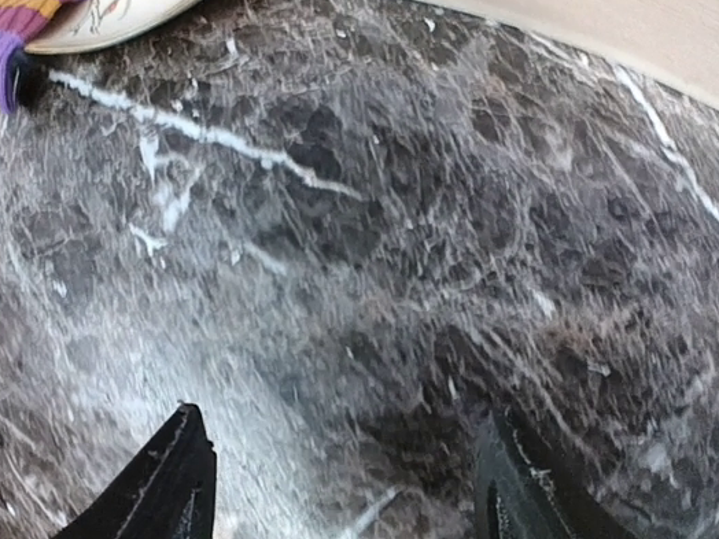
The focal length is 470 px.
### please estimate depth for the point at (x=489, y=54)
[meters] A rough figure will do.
Maybe 0.16 m.

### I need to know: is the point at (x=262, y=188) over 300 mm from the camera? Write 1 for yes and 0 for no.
0

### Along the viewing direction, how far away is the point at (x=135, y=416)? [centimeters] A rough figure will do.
That's 15 cm.

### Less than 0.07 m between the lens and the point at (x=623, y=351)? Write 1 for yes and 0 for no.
0

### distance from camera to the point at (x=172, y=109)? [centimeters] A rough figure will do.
Looks like 17 cm.

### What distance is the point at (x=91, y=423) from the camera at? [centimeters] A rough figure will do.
Roughly 15 cm from the viewpoint.

